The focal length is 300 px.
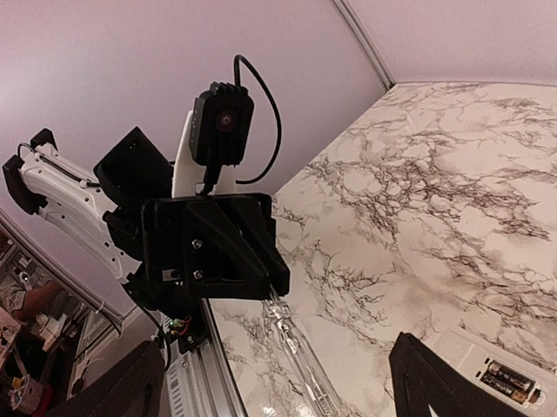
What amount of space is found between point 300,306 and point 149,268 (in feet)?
0.832

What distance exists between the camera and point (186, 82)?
2.073 ft

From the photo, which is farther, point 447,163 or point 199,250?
point 447,163

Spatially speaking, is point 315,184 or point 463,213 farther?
point 315,184

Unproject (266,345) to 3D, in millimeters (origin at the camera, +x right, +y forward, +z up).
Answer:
(-7, 380, -189)

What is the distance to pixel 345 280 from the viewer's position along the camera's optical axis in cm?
38.2

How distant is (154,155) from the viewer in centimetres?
25.2

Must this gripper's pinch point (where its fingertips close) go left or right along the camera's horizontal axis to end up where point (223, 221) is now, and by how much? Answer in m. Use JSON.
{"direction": "left", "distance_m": 0.032}

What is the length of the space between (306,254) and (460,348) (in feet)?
0.949

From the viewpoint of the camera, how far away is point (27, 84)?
0.492 m

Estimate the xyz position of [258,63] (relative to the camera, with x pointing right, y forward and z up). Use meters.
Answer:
(-0.031, 0.677, 0.348)

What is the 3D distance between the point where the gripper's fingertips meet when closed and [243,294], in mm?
69

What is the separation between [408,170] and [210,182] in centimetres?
36.8

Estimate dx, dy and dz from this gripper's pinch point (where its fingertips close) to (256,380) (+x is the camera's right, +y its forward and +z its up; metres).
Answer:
(-0.022, 0.249, -0.173)

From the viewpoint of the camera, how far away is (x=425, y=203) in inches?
15.16

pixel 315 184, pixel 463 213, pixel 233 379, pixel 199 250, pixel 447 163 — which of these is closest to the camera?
pixel 199 250

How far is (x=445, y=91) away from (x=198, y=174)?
1.960 feet

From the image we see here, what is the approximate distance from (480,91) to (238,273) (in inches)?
22.92

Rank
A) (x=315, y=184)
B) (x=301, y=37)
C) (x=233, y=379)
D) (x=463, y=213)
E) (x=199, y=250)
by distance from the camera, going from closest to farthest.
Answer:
1. (x=199, y=250)
2. (x=463, y=213)
3. (x=233, y=379)
4. (x=315, y=184)
5. (x=301, y=37)

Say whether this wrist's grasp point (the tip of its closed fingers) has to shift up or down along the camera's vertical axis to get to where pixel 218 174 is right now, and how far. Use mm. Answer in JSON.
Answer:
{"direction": "up", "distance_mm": 74}

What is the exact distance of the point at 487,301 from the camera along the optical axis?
0.234 m

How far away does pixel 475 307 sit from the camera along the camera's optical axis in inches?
9.44

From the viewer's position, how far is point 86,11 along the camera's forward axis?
0.495m

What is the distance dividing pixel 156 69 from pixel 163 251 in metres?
0.558

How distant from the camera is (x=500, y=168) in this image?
0.328 meters

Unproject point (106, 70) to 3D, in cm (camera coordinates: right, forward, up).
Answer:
(-37.2, 55.8, 30.6)

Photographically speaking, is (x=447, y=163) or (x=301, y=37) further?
(x=301, y=37)
